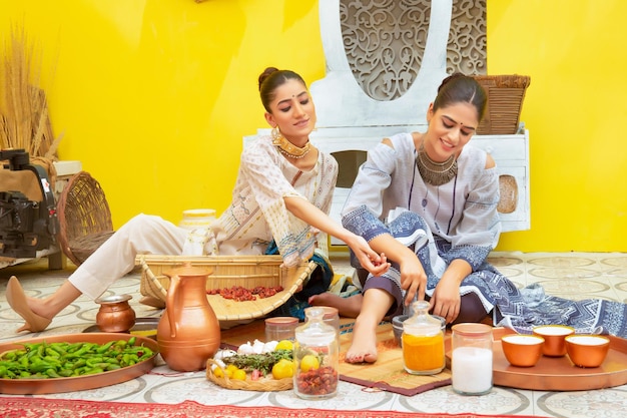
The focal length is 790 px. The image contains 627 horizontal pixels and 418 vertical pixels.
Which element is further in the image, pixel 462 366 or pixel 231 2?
pixel 231 2

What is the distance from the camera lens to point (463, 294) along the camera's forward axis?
97.1 inches

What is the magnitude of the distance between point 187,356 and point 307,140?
3.18 ft

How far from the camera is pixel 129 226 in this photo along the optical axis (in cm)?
274

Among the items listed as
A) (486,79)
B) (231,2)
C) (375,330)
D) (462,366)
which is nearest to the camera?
(462,366)

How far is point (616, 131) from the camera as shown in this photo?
4.18 m

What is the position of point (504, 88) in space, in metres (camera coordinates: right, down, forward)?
(0.93, -0.59, 3.87)

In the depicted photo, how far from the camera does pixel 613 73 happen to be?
417cm

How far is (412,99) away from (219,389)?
243 cm

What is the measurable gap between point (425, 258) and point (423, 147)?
40 centimetres

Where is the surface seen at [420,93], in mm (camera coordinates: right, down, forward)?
(555, -600, 4133)

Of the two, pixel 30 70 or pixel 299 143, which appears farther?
pixel 30 70

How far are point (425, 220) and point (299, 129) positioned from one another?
539 mm

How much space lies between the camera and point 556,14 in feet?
13.8

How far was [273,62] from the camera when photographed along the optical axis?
4.55 meters

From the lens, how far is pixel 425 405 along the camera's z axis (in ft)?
6.21

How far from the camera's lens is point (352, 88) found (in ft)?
13.8

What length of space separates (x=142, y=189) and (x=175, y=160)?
27cm

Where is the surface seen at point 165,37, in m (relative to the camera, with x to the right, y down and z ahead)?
(-0.86, -1.00, 4.64)

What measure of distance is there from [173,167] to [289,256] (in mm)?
2295

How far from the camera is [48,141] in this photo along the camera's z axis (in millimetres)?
4645

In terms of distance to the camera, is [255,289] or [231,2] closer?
[255,289]

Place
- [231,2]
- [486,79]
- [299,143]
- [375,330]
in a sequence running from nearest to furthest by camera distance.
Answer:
[375,330] → [299,143] → [486,79] → [231,2]
